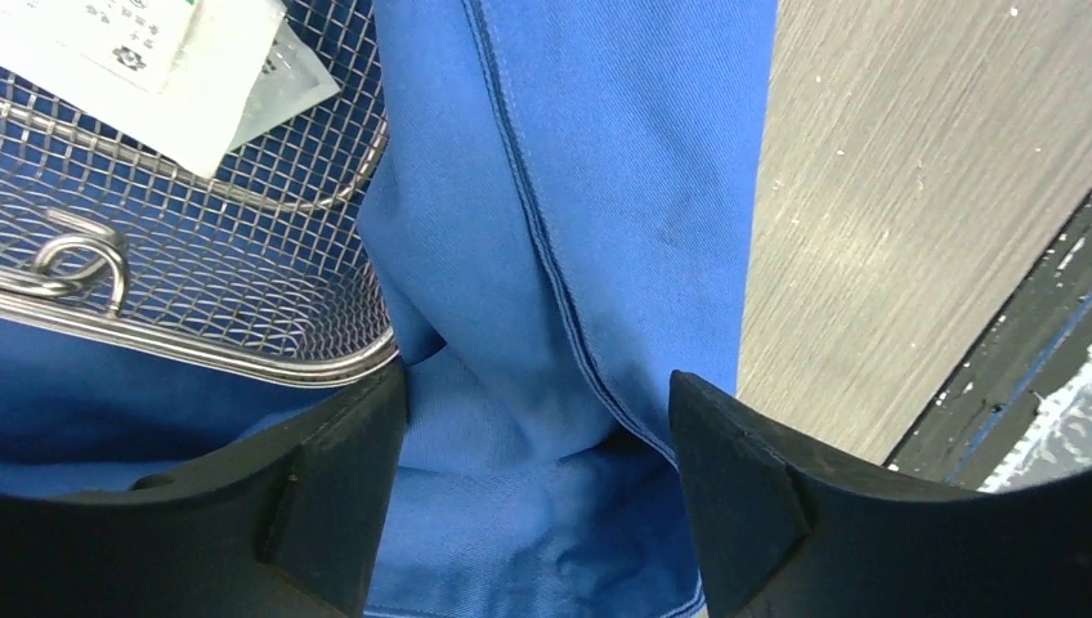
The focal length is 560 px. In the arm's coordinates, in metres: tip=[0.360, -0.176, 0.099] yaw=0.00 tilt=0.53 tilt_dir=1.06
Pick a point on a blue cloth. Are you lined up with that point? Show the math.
Blue cloth: pixel (559, 205)
Spot straight below the gripper: (536, 379)
Gap right in the image: about 0.003 m
Gap up in the image: about 0.050 m
Image right, in the arm's axes = (cos(yaw), sin(yaw)) = (cos(0.00), sin(0.00)) = (1.000, 0.000)
Image up, in the arm's axes = (-sin(yaw), cos(yaw)) = (0.000, 1.000)
Move = gap right * image right + gap up * image up = 0.003 * (1.000, 0.000) + 0.050 * (0.000, 1.000) = (0.003, 0.050) m
Target = tip + move = (0.360, -0.176) + (0.003, 0.050) = (0.363, -0.126) m
Length of the move = sqrt(0.003^2 + 0.050^2) = 0.050 m
Lined up (within 0.02 m)? 0.050 >= 0.02, so no
